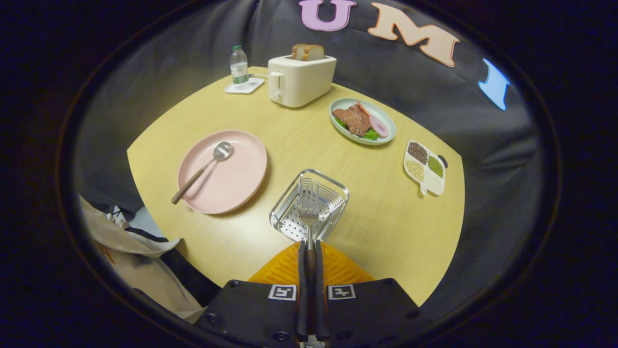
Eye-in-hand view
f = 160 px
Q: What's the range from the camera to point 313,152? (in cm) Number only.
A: 37
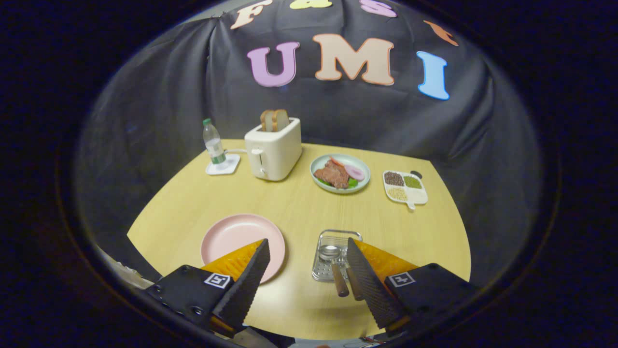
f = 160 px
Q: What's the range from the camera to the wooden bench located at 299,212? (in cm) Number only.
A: 42
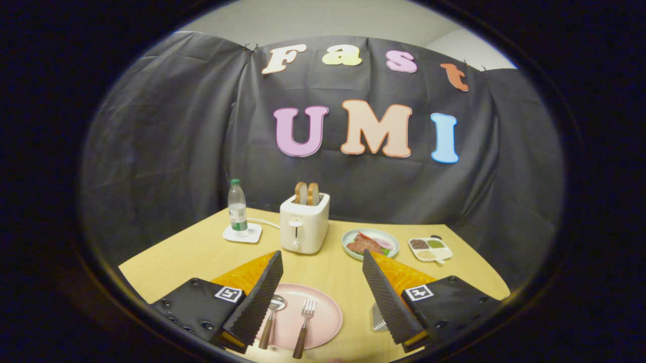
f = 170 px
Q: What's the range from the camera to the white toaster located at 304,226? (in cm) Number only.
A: 47
